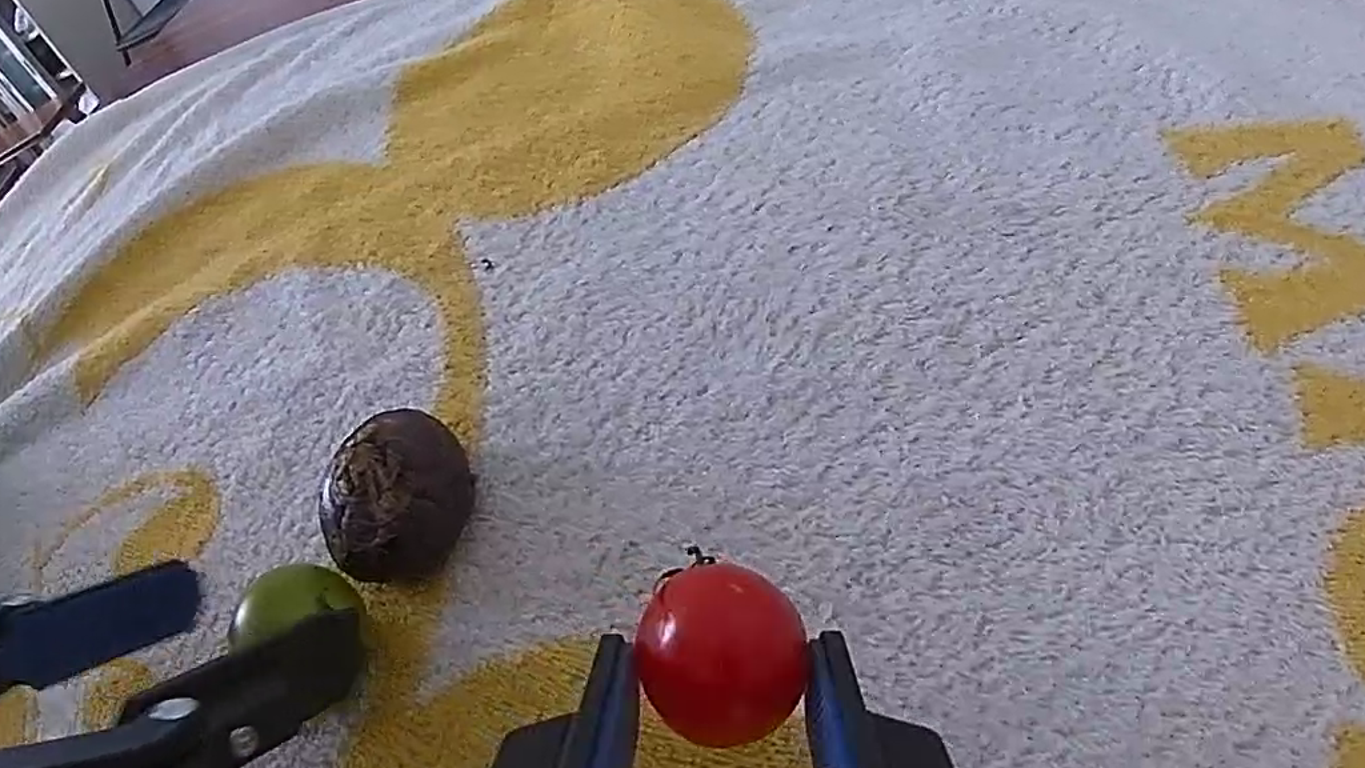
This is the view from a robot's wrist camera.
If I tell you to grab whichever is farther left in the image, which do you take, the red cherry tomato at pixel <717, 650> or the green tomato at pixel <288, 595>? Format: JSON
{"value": "the green tomato"}
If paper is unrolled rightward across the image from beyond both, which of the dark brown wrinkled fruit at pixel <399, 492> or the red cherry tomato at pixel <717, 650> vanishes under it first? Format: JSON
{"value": "the dark brown wrinkled fruit"}
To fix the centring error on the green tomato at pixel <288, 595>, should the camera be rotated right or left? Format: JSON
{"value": "left"}
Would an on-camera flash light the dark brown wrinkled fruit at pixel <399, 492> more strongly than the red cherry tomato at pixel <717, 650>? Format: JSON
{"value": "no"}
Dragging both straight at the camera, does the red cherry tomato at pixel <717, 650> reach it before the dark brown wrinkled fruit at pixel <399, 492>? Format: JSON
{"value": "yes"}
